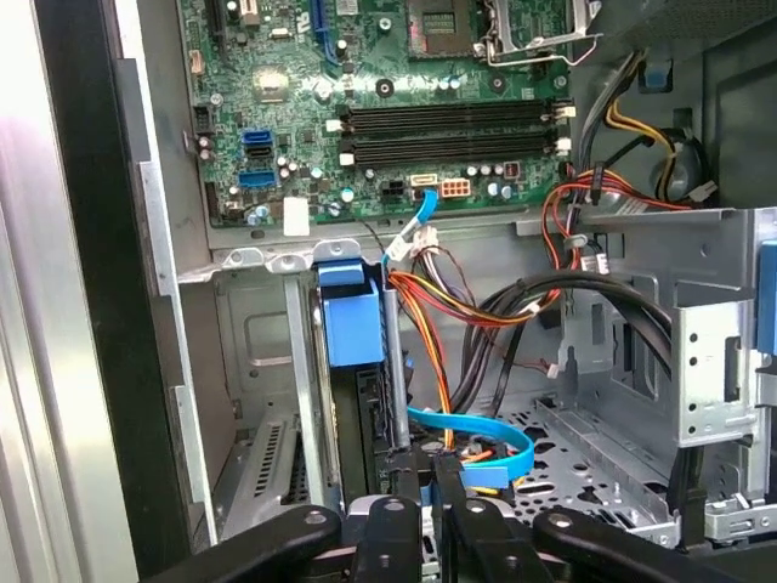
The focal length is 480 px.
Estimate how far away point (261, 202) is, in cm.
31.2
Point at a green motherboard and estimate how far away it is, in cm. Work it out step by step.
Position in the image: (349, 106)
Opposite edges: (193, 113), (556, 103)
Size in pixels = √((556 − 193)² + (113 − 103)²) = 363 px
True size ≈ 23.6 cm
Depth = focal length × true size / size in pixels = 480 × 23.6 / 363 = 31.2 cm
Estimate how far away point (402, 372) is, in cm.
20.3
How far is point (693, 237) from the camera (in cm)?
23.4
